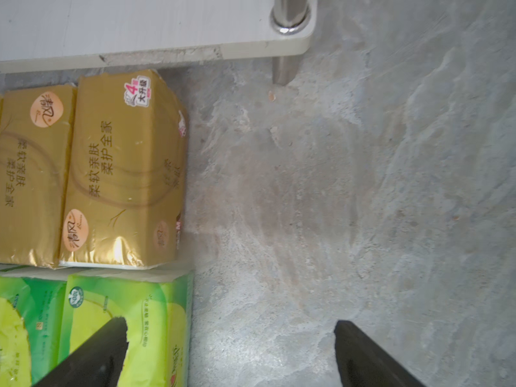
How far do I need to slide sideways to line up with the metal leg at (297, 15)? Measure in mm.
right by 50
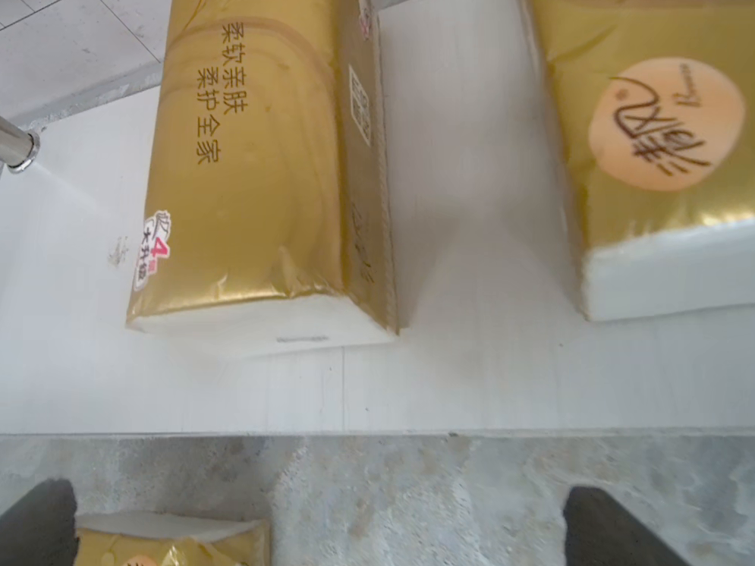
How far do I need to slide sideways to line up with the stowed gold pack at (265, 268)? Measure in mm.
left by 17
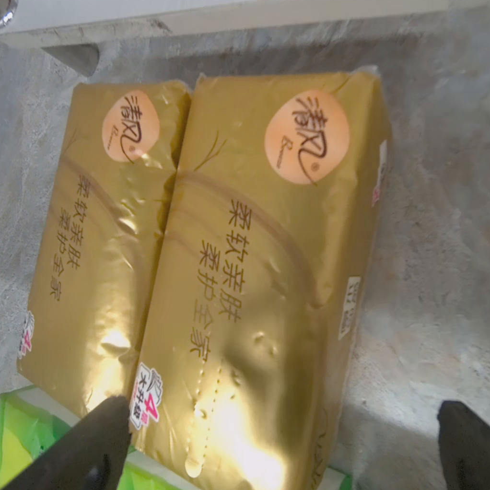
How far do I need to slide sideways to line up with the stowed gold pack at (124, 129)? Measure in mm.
left by 77
